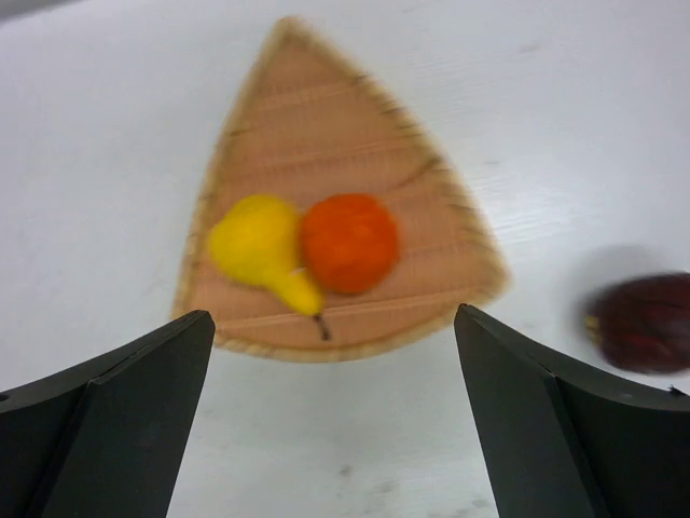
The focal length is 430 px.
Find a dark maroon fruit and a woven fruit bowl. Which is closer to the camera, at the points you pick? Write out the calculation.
Dark maroon fruit: at (638, 321), depth ≈ 24.5 cm
Woven fruit bowl: at (313, 134), depth ≈ 31.1 cm
Compare the depths: 24.5 < 31.1
Closer: dark maroon fruit
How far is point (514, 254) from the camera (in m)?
0.306
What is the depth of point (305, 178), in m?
0.318
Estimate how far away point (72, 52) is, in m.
0.369
